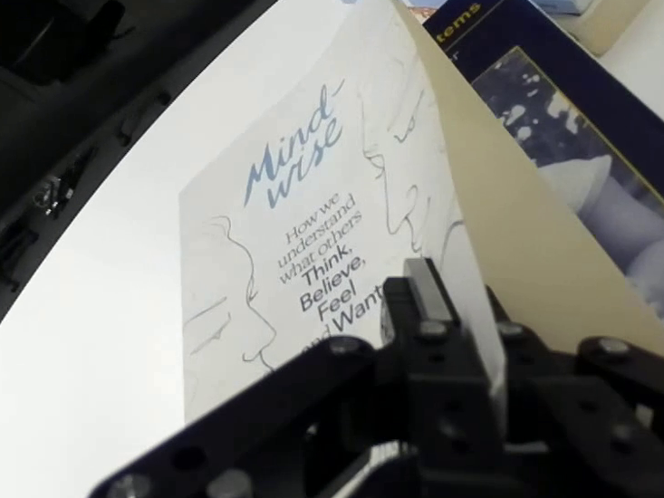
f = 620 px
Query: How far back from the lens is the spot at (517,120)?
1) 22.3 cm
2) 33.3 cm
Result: 1
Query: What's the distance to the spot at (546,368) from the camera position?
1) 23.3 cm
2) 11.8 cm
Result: 2
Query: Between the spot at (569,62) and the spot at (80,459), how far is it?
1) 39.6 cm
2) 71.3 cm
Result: 1
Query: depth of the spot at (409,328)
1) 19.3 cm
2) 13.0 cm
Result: 2
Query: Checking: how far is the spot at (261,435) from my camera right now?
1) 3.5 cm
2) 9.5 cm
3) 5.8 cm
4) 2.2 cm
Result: 2
